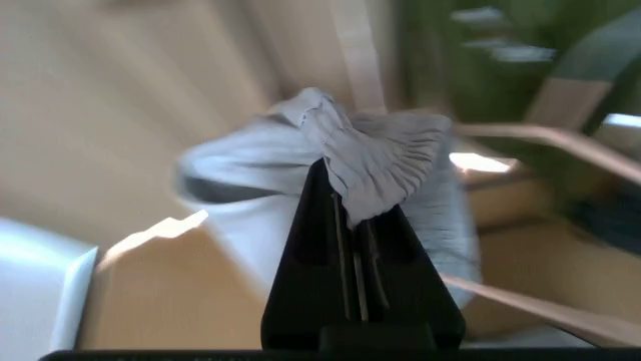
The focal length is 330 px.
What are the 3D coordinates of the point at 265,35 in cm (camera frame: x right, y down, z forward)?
(-11.1, -32.4, 73.3)

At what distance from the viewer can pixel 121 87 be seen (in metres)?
0.729

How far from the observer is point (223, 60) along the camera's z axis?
27.47 inches

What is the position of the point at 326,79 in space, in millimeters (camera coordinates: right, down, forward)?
(25, -250, 814)

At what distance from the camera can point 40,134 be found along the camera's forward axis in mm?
789

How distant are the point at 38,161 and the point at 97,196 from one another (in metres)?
0.206

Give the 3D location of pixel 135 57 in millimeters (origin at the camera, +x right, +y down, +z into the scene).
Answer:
(-359, -246, 653)

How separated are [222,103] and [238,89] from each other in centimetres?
8.2

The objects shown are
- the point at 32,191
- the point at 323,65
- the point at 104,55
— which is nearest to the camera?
the point at 104,55

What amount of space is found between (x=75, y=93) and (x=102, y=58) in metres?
0.140

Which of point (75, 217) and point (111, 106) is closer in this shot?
point (111, 106)

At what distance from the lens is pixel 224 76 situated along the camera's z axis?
2.462 ft

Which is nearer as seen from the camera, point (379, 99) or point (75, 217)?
point (379, 99)

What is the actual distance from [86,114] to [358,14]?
65.9 cm

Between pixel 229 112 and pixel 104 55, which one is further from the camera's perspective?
pixel 229 112

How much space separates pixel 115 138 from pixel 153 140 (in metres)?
0.090

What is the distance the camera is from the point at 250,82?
2.569 ft

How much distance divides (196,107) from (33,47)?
31.8cm

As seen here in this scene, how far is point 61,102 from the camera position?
0.723 meters

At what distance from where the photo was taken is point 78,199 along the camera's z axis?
3.361ft

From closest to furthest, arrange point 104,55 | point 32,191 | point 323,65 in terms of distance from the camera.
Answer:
point 104,55 < point 323,65 < point 32,191

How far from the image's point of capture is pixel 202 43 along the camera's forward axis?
68.2 cm

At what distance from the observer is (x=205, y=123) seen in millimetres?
864
